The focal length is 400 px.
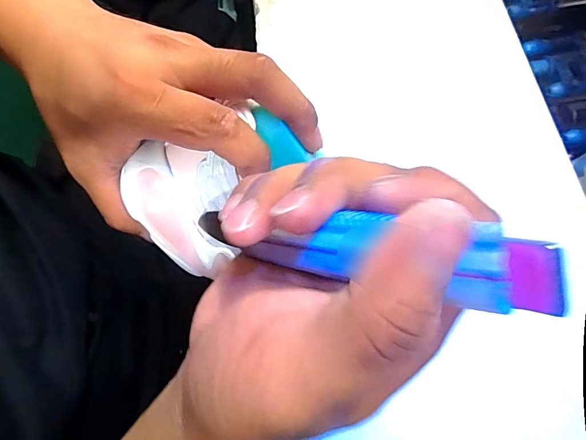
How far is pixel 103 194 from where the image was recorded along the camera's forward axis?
22.4 centimetres

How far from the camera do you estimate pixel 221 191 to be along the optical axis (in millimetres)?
220

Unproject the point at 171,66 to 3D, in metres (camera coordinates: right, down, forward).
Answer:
(-0.059, -0.074, 0.192)

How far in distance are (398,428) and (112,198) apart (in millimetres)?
267

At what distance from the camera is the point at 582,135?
445 millimetres

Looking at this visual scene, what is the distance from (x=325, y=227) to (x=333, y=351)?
0.05 m

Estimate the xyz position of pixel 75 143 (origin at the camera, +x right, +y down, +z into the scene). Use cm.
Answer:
(-11.4, -4.0, 20.9)

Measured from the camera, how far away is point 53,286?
30.3cm

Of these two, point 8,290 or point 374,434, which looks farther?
point 374,434

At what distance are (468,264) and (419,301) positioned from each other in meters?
0.02

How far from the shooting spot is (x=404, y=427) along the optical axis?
0.31m

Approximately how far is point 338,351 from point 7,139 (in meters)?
0.43

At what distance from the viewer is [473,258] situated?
10.0cm

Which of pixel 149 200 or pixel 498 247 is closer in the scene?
pixel 498 247

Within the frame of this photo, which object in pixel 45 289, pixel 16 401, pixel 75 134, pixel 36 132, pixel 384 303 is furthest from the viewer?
pixel 36 132

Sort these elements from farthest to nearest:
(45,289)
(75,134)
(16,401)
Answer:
(45,289) → (16,401) → (75,134)

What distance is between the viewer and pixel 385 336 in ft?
0.29

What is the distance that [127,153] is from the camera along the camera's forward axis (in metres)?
0.22

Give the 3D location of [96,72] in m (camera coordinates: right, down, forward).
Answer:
(-0.093, -0.070, 0.188)

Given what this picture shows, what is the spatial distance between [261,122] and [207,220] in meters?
0.06

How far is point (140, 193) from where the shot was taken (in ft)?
0.73

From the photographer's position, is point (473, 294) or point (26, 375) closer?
point (473, 294)

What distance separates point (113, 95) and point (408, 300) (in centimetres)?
16.2
